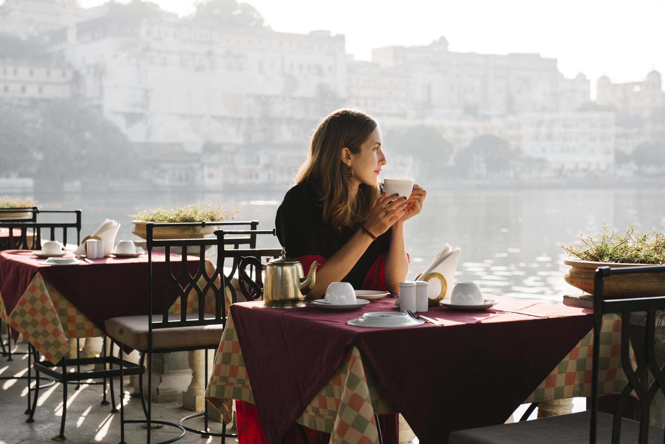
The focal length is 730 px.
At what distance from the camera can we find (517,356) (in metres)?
1.42

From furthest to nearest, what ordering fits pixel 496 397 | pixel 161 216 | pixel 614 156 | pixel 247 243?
pixel 614 156, pixel 161 216, pixel 247 243, pixel 496 397

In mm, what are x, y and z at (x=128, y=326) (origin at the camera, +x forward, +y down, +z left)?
(2477, 354, 692)

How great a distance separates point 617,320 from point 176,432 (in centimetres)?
167

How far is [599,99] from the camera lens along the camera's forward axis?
73.9 meters

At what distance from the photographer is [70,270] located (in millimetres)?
2654

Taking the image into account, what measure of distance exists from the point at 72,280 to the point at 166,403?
0.74m

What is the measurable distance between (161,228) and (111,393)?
771mm

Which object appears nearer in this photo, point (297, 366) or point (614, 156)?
point (297, 366)

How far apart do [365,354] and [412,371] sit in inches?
4.1

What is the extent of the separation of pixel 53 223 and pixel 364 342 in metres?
2.35

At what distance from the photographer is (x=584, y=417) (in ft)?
4.78

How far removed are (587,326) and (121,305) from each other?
1787 millimetres

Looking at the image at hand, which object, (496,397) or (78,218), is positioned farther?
(78,218)

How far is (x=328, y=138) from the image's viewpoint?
6.35ft

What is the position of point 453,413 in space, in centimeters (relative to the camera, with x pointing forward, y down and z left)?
(136, 36, -23)

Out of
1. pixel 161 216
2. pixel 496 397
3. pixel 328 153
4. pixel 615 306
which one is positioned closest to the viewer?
pixel 615 306

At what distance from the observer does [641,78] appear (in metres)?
72.2

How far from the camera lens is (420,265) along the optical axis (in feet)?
86.2

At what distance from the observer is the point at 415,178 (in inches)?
2255

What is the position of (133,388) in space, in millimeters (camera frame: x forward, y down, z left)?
(3217, 735, 879)

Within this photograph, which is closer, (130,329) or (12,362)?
(130,329)

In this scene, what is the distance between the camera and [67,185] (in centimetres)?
4841
